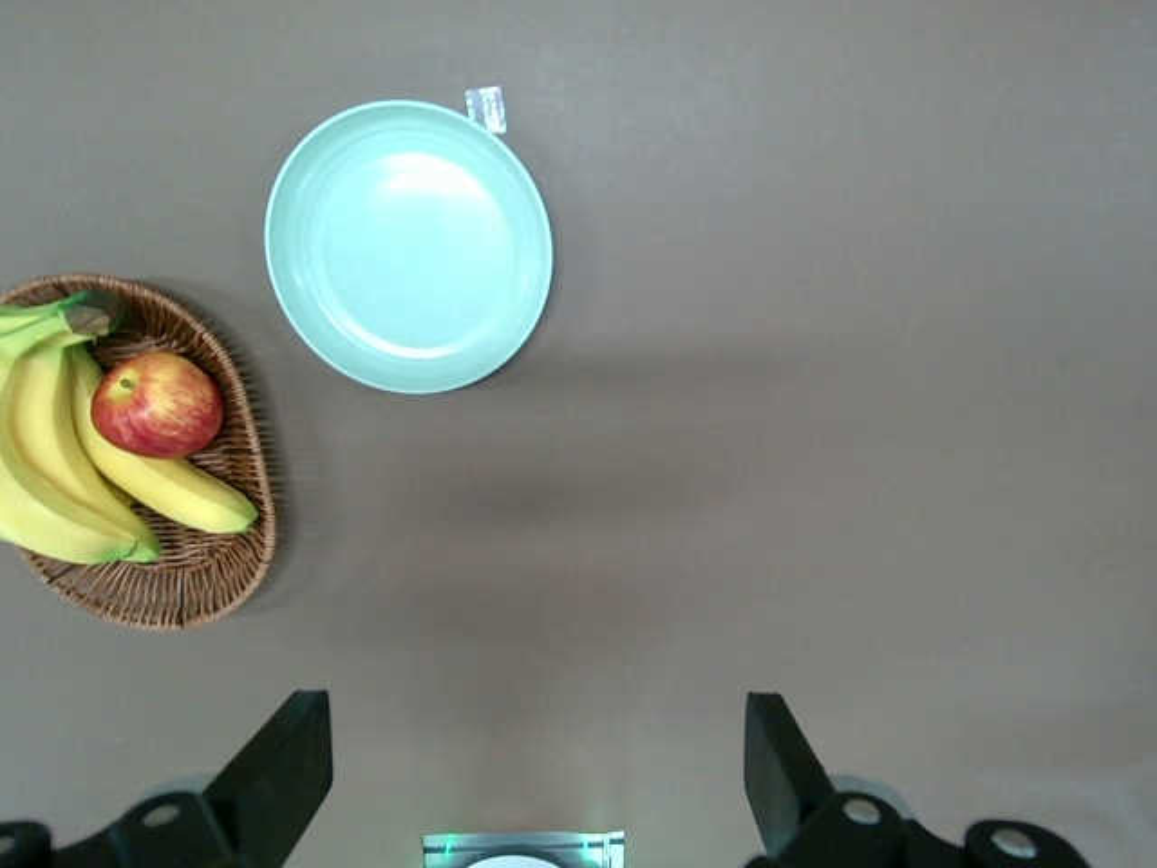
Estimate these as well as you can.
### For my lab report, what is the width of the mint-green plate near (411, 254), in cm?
19.7cm.

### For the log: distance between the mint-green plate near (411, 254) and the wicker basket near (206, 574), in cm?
31.2cm.

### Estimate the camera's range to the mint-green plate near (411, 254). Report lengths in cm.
50.5cm.

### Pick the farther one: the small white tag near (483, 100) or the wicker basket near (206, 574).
The wicker basket.

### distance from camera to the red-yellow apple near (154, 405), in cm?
46.2cm.

